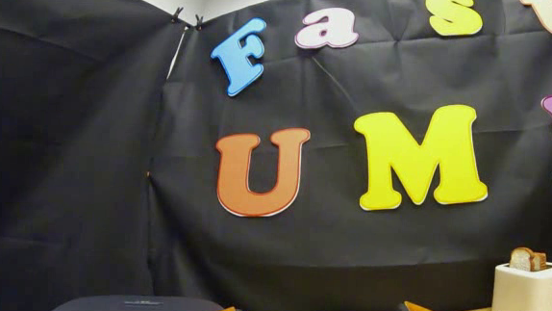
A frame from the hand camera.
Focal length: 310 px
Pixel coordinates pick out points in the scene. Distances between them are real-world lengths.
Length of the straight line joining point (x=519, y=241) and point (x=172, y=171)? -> 42.4 in
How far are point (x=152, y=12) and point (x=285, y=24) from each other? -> 24.0 in
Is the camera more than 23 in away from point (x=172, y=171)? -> yes
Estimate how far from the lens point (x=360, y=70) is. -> 33.7 in
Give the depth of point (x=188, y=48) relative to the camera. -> 48.8 in
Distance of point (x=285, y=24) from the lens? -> 41.8 in
